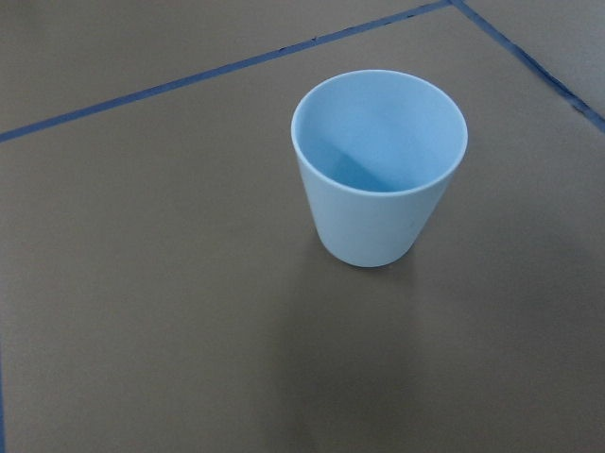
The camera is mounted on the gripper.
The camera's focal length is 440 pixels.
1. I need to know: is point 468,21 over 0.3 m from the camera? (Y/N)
Y.
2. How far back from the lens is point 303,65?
0.350 m.
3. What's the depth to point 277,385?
0.218 m.
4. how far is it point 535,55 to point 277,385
0.315 m.
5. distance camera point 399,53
0.352 m.
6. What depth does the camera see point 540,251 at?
0.250 m.
